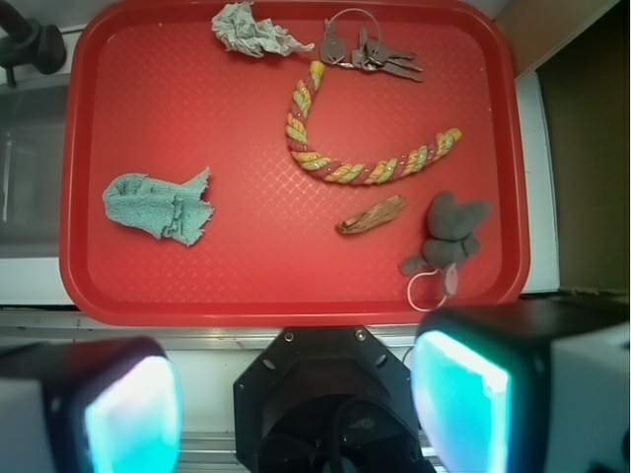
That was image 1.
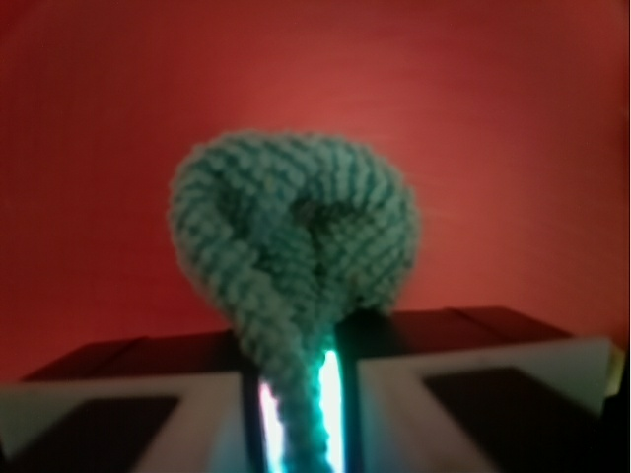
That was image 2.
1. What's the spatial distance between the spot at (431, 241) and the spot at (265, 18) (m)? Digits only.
0.069
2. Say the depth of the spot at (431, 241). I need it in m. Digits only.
0.086
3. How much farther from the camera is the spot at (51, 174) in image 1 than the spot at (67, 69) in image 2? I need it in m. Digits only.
0.215
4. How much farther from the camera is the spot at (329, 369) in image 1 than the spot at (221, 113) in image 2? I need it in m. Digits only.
0.162
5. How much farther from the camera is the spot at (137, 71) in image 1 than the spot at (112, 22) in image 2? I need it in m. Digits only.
0.217
